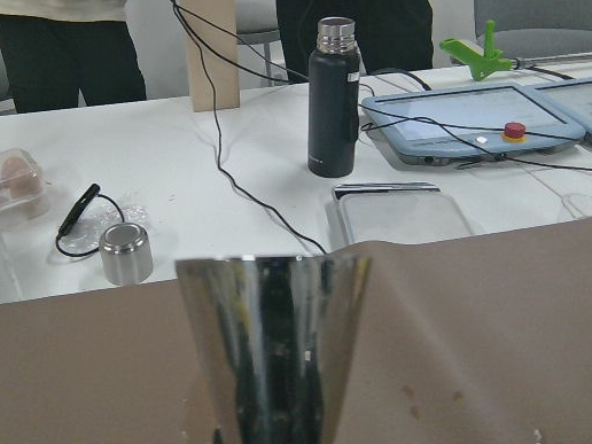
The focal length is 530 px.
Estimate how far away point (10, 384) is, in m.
0.378
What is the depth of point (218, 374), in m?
0.144
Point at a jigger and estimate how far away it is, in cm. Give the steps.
Pixel: (273, 318)
Edges: (197, 352), (352, 348)
Apparent size = sqrt((352 - 197)**2 + (352 - 348)**2) = 155 px
True size ~ 4.3 cm
Depth = focal length * true size / apparent size = 530 * 4.3 / 155 = 14.7 cm
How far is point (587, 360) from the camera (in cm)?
36.8
